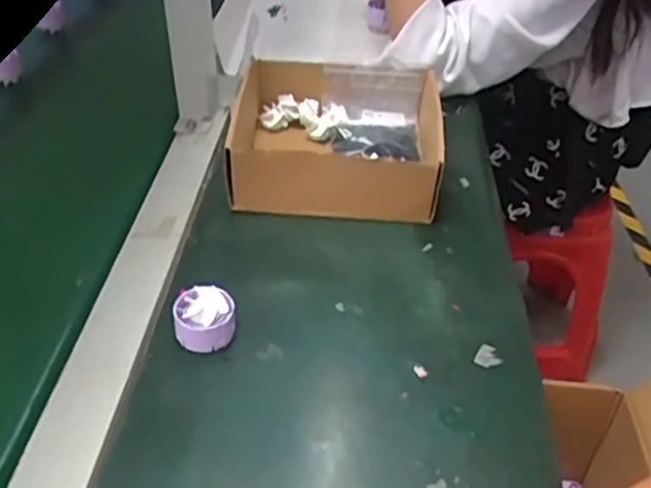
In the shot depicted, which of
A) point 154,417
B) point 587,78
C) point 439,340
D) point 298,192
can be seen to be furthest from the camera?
point 587,78

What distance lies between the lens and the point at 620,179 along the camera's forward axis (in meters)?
1.809

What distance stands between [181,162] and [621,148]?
0.683 meters

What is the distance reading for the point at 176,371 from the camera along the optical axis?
1.646ft

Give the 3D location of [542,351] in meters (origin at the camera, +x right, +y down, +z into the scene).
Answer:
(0.400, 0.198, 1.244)

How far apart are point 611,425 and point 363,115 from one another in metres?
0.682

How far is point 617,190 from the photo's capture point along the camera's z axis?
178.8cm

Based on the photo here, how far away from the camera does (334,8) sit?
3.301 ft

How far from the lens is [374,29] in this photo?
91.4 cm

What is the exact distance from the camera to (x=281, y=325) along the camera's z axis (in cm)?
54.2

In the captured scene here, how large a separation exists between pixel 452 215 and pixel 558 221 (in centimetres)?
49.0

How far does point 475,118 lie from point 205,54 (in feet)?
1.039

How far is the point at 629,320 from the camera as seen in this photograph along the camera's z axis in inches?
57.80

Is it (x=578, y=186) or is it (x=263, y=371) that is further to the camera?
(x=578, y=186)

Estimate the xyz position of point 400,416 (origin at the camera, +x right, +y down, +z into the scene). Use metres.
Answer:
(0.053, 0.123, 0.482)

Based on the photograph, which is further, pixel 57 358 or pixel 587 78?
pixel 587 78

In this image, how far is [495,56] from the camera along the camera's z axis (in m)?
0.789

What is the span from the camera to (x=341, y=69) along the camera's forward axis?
0.730 metres

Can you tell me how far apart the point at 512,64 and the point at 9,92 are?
605 millimetres

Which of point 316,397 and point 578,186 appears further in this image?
point 578,186

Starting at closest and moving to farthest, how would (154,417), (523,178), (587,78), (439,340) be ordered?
(154,417) → (439,340) → (587,78) → (523,178)

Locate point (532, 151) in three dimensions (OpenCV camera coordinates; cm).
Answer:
(31.1, -13.9, 101.3)

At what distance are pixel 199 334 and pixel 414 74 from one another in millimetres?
382
